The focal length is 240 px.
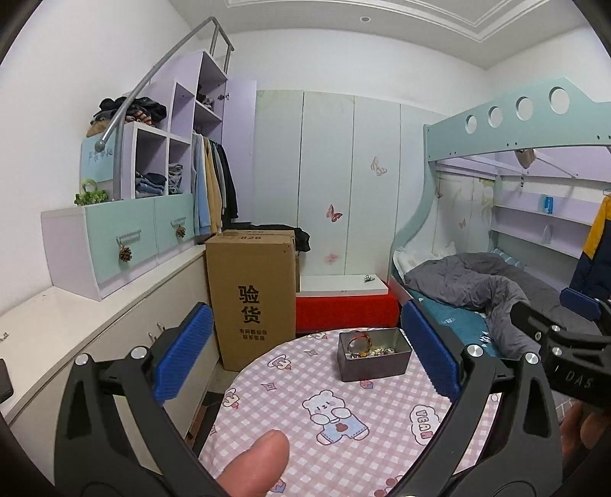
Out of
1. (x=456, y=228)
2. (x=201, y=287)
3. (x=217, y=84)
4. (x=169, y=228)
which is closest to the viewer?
(x=169, y=228)

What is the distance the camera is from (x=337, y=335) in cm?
57.7

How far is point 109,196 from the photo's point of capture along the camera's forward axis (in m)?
0.635

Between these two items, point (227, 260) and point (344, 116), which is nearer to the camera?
point (227, 260)

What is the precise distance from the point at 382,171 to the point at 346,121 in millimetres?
481

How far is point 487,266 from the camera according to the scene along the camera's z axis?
1.366 meters

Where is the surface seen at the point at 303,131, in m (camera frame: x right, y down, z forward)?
(-0.033, -0.785, 1.659)

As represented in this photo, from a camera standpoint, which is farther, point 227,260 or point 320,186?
point 320,186

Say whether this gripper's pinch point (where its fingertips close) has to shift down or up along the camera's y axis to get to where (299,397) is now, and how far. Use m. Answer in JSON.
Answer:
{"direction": "down", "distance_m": 0.268}

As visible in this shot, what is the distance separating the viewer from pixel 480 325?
953 mm

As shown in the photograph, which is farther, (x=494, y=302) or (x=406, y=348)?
(x=494, y=302)

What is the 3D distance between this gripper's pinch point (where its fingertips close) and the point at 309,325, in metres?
1.552

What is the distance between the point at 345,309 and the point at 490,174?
1858 millimetres

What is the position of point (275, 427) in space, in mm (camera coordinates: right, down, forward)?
(-54, 317, 294)

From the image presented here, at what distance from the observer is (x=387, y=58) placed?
5.087 feet

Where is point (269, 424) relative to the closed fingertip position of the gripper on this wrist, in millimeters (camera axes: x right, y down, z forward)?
(-63, 281, 169)

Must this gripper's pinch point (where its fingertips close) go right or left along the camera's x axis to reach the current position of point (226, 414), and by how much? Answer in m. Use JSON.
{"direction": "left", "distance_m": 0.141}

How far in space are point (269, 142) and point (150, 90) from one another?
0.987 metres

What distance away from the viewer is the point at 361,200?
1776 mm

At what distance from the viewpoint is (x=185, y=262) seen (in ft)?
3.074

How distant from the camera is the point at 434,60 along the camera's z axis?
1.547 metres

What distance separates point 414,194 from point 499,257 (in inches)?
35.71

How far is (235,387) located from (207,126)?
1.712m

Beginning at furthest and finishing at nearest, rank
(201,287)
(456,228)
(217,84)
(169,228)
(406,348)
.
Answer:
1. (456,228)
2. (217,84)
3. (201,287)
4. (169,228)
5. (406,348)

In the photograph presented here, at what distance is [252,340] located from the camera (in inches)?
47.04

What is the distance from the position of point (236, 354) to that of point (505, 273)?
6.066ft

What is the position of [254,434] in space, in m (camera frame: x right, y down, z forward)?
(-0.086, 0.321, 0.274)
